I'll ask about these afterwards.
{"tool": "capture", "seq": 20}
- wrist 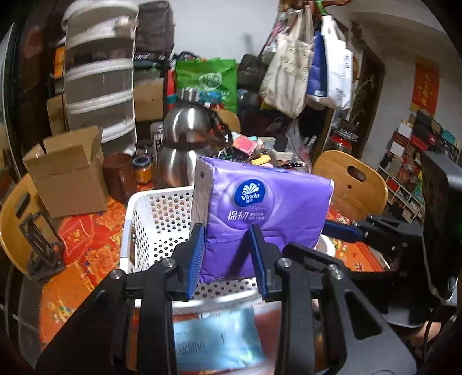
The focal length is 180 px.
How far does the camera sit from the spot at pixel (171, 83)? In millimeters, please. 911 millimeters
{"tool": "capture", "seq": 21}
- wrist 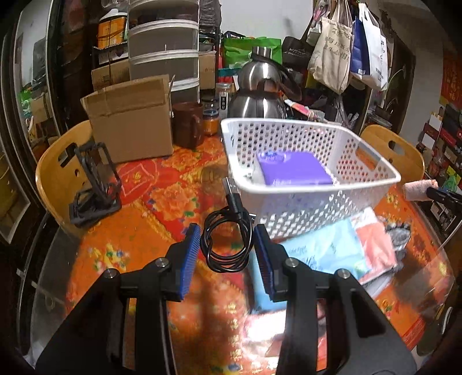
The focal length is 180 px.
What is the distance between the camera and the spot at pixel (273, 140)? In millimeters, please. 356 millimeters
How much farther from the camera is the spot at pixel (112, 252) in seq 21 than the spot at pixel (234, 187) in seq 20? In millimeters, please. 114 millimeters
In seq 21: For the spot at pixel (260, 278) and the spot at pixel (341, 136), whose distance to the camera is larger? the spot at pixel (341, 136)
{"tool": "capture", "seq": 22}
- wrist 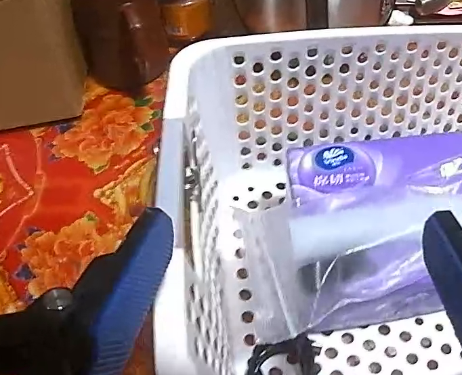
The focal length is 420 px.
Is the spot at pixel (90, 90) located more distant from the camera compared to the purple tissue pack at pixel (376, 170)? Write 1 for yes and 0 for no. 1
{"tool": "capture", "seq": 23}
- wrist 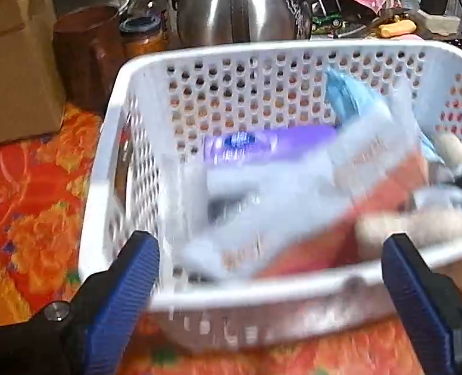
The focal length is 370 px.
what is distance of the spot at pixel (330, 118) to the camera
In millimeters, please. 331 millimeters
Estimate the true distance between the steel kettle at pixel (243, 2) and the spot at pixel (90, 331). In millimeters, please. 356 millimeters
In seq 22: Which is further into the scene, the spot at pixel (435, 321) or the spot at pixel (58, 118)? the spot at pixel (58, 118)
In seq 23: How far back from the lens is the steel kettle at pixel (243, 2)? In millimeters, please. 348 millimeters
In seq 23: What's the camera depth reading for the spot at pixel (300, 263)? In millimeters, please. 193 millimeters
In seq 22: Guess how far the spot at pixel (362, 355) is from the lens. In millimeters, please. 225 millimeters
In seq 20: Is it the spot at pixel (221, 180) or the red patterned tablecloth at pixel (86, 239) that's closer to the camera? the spot at pixel (221, 180)
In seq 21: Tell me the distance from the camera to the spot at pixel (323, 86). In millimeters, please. 861 millimeters
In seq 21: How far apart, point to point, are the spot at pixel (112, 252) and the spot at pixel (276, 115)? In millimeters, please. 465 millimeters
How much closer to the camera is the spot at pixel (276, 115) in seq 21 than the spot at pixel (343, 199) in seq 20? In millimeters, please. 287 millimeters
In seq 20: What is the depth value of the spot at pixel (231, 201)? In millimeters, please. 114 millimeters
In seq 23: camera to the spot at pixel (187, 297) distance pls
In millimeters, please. 137 millimeters
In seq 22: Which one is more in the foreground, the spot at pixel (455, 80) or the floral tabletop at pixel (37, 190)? the spot at pixel (455, 80)
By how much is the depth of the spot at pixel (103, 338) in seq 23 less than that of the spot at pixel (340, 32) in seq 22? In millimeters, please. 156 millimeters
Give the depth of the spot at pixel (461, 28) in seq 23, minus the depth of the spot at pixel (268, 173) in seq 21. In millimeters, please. 313 millimeters
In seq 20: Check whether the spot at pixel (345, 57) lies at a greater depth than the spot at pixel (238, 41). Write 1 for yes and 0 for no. 0
